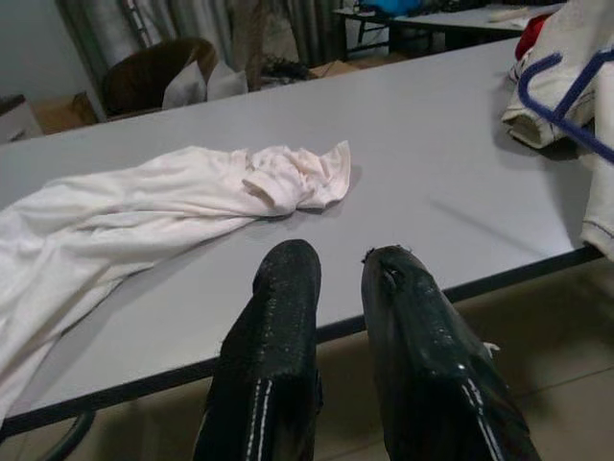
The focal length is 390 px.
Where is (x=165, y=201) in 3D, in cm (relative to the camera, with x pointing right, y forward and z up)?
(-14.0, 37.3, 3.4)

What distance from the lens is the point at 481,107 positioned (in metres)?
0.533

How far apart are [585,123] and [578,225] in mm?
139

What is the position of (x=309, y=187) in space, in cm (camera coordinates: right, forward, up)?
(-0.2, 37.2, 4.6)

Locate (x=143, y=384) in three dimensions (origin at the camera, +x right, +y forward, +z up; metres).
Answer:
(-0.103, 0.240, -0.091)

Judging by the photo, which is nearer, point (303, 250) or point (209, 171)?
point (303, 250)

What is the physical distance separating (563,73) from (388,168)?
21.5 centimetres

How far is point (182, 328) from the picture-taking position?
276 millimetres

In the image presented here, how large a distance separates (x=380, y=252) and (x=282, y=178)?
0.956 feet

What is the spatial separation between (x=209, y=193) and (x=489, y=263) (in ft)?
0.798

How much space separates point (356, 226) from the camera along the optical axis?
0.347 meters

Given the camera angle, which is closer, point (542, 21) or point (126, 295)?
point (126, 295)

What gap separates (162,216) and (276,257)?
0.294 metres

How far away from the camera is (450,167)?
409 mm

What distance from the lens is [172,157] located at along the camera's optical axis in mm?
452

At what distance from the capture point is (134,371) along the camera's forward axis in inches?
9.75

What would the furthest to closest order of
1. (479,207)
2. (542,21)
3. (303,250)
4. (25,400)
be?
(542,21), (479,207), (25,400), (303,250)

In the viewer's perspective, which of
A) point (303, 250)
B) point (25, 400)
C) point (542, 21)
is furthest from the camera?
point (542, 21)

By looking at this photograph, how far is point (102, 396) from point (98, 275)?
10.3 cm

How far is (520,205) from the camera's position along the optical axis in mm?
338

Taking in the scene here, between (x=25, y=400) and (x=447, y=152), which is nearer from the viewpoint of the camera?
(x=25, y=400)

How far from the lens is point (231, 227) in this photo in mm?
337

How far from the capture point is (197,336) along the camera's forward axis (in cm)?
26.9
